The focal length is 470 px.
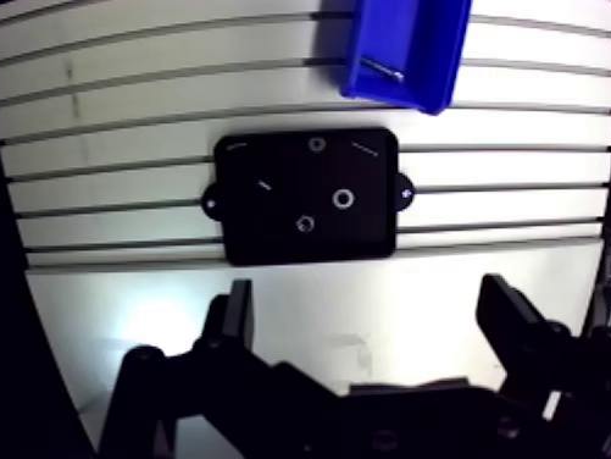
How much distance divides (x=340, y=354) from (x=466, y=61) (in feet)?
1.312

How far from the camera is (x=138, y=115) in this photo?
19.25 inches

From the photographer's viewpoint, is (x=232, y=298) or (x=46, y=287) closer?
(x=232, y=298)

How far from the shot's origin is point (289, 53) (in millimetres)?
472

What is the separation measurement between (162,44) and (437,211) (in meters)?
0.368

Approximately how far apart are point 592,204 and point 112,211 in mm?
622

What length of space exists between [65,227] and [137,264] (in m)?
0.107

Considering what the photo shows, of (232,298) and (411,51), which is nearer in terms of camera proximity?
(232,298)

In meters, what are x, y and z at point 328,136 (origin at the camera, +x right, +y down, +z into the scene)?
(0.025, -0.101, 0.502)

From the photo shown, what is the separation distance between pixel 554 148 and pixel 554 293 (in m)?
0.202

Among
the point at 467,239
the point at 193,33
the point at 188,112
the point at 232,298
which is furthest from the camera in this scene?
the point at 467,239

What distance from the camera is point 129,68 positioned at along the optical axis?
1.538 feet

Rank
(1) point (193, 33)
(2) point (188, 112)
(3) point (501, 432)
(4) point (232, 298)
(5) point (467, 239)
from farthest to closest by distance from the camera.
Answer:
(5) point (467, 239)
(2) point (188, 112)
(1) point (193, 33)
(4) point (232, 298)
(3) point (501, 432)

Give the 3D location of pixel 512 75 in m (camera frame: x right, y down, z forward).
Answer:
(0.241, -0.178, 0.482)

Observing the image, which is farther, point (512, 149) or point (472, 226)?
point (472, 226)

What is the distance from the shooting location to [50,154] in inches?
19.71

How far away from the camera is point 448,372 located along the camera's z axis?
2.054 ft

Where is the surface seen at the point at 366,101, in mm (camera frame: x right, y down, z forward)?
(67, -139, 498)

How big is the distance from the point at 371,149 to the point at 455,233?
0.155m

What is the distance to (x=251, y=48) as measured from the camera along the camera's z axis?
468 millimetres

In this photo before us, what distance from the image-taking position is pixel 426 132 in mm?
509

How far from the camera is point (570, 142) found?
51.4cm

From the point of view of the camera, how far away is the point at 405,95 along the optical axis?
471 mm
